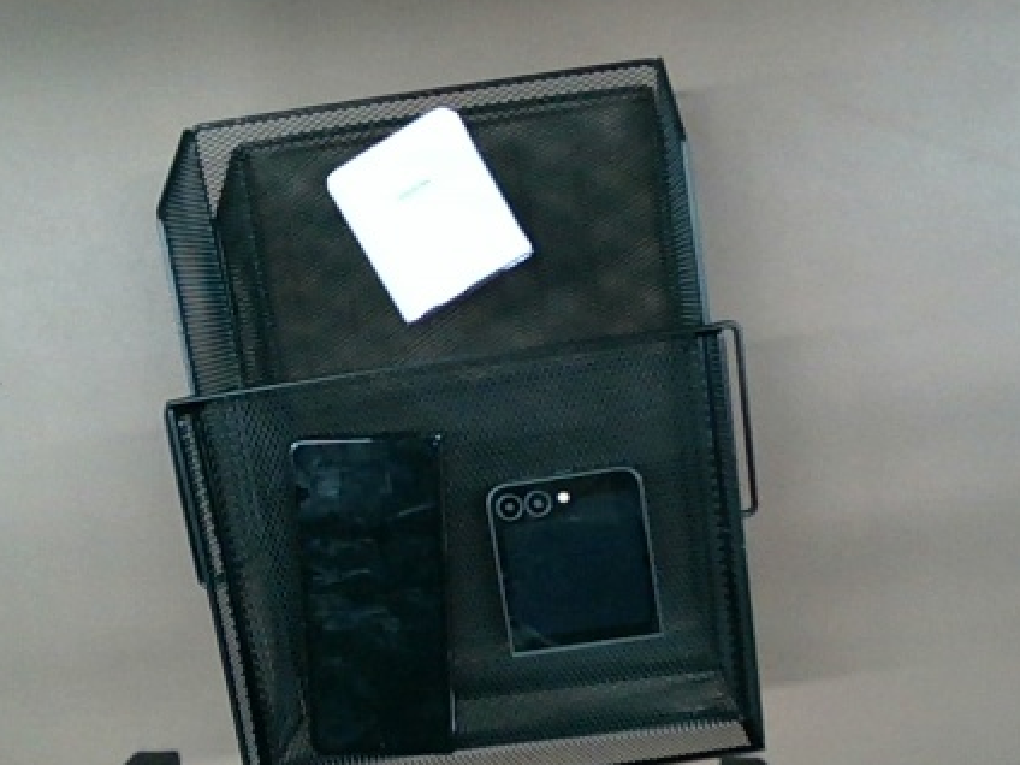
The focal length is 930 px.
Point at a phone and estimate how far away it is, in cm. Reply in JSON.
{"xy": [366, 489], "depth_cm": 43.1}
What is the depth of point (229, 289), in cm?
49.8
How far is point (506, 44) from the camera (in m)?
0.528
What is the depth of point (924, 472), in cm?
56.0
